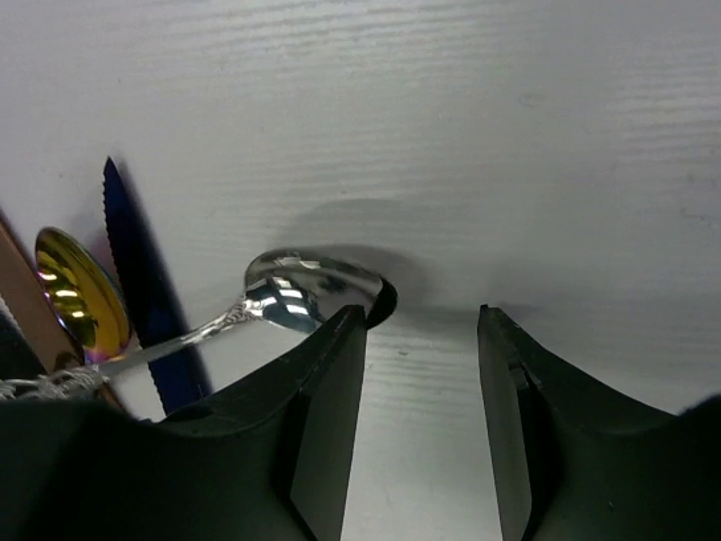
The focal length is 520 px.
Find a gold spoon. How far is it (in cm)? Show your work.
Location: (84, 296)
Endpoints: (40, 232), (119, 351)
Span in the image = √((119 - 40)² + (351 - 232)²) = 143 px
Actual span ≈ 4.5 cm
Depth = focal length · actual span / span in the image = 520 · 4.5 / 143 = 16.4 cm
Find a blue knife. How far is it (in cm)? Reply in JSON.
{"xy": [157, 318], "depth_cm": 17.4}
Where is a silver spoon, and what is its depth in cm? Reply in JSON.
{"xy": [296, 289], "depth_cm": 15.0}
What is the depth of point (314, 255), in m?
0.157
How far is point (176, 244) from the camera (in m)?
0.168
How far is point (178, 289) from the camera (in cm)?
17.2
